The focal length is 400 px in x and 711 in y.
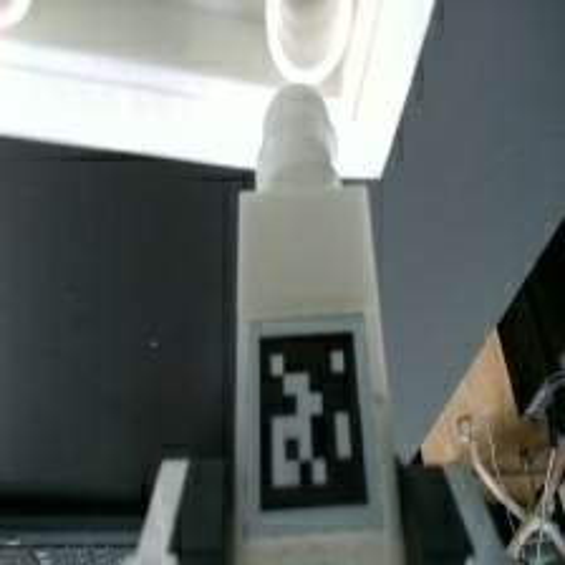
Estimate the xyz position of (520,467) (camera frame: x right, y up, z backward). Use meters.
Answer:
(1.409, -0.643, -2.405)

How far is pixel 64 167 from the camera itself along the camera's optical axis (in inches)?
8.41

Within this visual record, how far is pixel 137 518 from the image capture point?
437 millimetres

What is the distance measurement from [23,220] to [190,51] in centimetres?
13.2

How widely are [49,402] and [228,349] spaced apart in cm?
14.9

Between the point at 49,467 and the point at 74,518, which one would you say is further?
the point at 74,518

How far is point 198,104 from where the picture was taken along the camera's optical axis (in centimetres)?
16.7

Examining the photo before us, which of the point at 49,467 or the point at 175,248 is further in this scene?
the point at 49,467

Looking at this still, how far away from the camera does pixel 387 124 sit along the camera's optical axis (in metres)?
0.182

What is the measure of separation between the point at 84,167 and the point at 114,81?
6.9cm

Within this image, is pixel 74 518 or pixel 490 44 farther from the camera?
pixel 74 518

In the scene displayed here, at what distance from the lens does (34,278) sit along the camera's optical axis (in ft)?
0.827

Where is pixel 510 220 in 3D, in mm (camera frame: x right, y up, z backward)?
(147, 21, -263)

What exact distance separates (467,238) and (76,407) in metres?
0.310

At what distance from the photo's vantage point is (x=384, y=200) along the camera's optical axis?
0.245 metres

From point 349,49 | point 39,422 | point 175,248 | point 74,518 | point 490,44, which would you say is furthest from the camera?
point 74,518

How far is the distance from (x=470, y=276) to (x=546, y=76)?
0.318 ft

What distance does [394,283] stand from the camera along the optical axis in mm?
285

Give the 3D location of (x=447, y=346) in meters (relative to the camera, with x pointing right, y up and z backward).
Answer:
(0.134, -0.032, -0.331)

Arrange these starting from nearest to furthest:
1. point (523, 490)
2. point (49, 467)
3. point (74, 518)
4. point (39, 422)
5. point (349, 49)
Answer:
point (349, 49)
point (39, 422)
point (49, 467)
point (74, 518)
point (523, 490)

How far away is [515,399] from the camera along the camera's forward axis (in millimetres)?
1061

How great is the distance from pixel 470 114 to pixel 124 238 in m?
0.203

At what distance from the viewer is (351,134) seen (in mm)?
182
